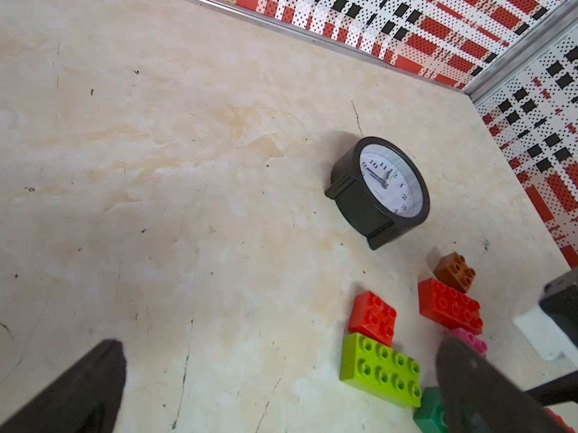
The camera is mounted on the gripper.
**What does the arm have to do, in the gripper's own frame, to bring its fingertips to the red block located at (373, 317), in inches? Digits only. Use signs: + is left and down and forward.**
-3.1, 5.6, 5.2

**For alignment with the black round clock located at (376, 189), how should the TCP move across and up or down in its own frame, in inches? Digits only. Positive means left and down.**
-4.2, 3.6

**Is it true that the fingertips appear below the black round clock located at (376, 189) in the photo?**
yes

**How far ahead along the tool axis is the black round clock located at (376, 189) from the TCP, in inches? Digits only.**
9.7

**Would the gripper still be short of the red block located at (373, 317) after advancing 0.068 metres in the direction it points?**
yes

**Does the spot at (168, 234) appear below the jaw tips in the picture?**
no

